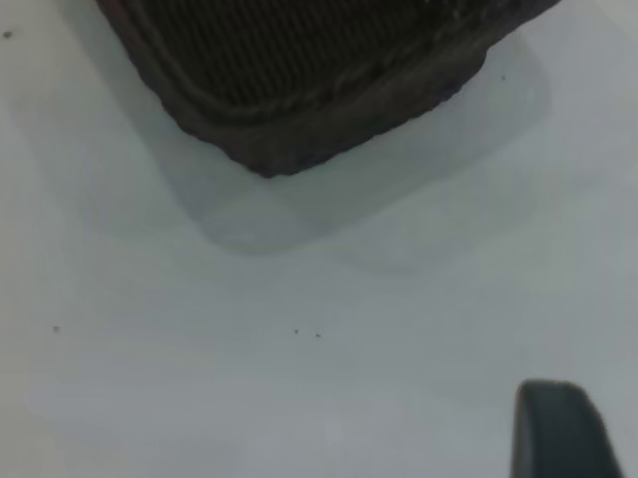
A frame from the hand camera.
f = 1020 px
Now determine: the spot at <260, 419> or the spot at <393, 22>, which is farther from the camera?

spot at <393, 22>

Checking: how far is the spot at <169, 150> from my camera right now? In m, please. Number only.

0.510

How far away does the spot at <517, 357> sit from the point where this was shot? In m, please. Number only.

0.462

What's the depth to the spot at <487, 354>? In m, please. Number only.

0.463

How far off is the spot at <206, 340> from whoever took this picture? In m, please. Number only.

0.463

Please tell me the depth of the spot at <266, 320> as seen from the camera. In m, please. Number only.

0.468

